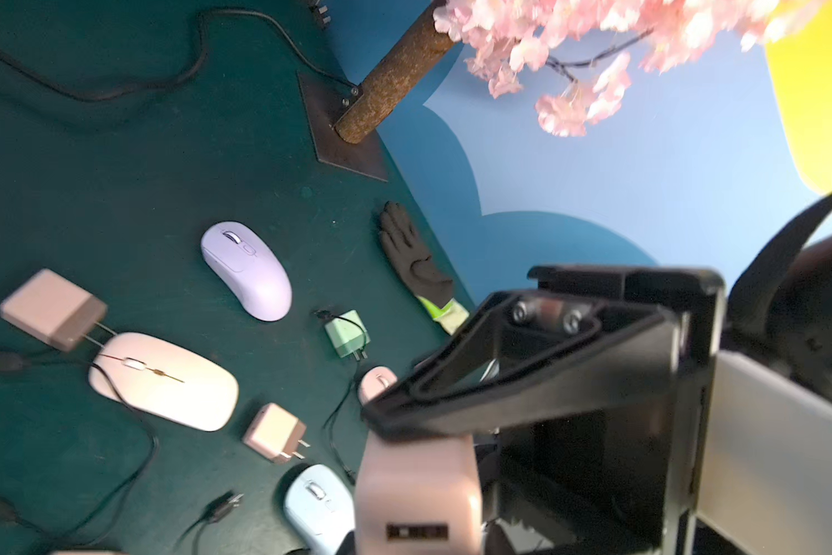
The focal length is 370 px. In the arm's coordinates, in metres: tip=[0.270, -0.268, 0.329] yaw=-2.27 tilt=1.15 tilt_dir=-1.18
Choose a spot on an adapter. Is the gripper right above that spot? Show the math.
Adapter: pixel (273, 434)
Where the gripper would land: (424, 532)
Error right in the picture: about 0.085 m, after correcting for the viewing angle (in raw pixels, the point is left of the landing spot)
Error up in the picture: about 0.075 m
Picture right, in the arm's axes = (cos(yaw), sin(yaw)) = (cos(-2.27), sin(-2.27)) = (-0.644, -0.765)
Picture up, in the arm's axes = (-sin(yaw), cos(yaw)) = (0.765, -0.644)
Move = error right * picture right + error up * picture up = 0.085 * (-0.644, -0.765) + 0.075 * (0.765, -0.644) = (0.003, -0.113) m
Goal = tip + move = (0.270, -0.268) + (0.003, -0.113) = (0.273, -0.381) m
Distance to move = sqrt(0.003^2 + (-0.113)^2) = 0.113 m
Lined up (within 0.02 m)? 0.113 >= 0.02, so no
